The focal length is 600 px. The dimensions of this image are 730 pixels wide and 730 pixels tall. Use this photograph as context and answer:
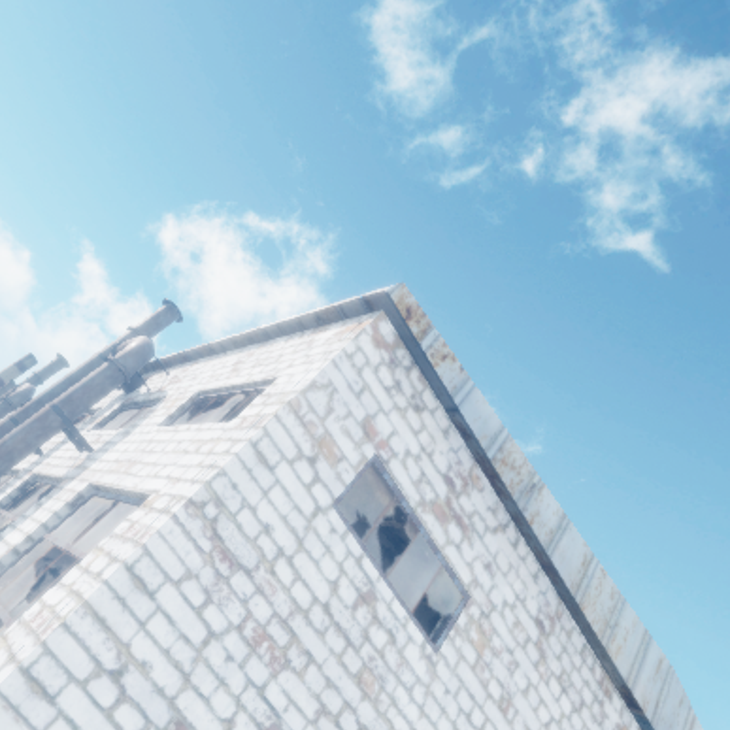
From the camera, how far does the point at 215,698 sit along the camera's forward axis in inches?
271

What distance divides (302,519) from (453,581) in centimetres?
302

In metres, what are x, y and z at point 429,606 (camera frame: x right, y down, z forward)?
(1.45, 5.84, 15.19)

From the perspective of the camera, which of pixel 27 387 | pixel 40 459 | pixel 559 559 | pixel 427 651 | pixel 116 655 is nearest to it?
pixel 116 655

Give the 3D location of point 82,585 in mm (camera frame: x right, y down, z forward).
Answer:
(-3103, 2415, 6413)

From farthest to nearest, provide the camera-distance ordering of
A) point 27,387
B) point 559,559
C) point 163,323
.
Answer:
point 27,387, point 163,323, point 559,559

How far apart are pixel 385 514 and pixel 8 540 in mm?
7410

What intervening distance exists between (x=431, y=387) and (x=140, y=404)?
24.9 ft

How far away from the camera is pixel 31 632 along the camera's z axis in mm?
6077

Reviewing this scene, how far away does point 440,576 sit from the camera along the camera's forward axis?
44.6 ft

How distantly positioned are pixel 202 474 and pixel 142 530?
0.95 metres

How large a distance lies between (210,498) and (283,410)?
1488 mm

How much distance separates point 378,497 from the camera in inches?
537

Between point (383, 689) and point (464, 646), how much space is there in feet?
5.45

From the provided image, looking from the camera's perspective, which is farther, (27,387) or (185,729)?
(27,387)

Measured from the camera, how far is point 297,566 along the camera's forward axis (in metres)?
7.76

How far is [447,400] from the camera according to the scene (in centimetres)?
967

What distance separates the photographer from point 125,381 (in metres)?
12.8

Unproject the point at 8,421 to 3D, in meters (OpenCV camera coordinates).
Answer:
(-9.06, 1.47, 14.50)

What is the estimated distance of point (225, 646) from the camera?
7.02 m

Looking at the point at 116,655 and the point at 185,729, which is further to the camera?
the point at 185,729

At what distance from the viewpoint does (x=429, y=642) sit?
912 cm

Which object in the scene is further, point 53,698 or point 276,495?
point 276,495
